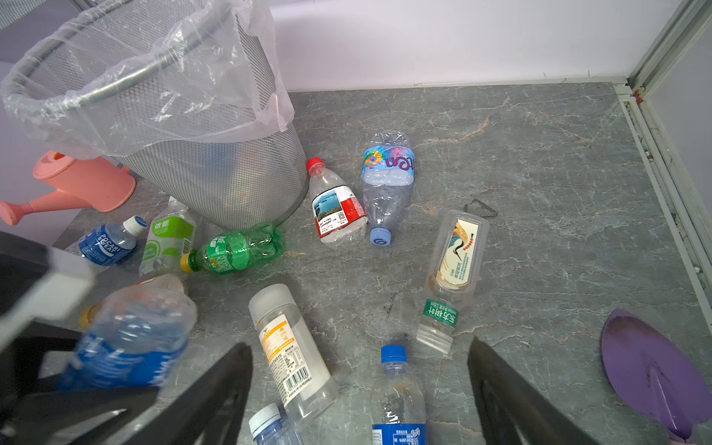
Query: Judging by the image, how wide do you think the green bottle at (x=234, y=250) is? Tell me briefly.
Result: Roughly 2.2 in.
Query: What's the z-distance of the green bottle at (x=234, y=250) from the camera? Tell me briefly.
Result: The camera is 14.9 in from the green bottle at (x=234, y=250).
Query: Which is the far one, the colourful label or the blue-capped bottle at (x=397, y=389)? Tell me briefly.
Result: It would be the colourful label.
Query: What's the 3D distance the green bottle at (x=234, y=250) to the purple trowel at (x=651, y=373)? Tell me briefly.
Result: Around 20.3 in.
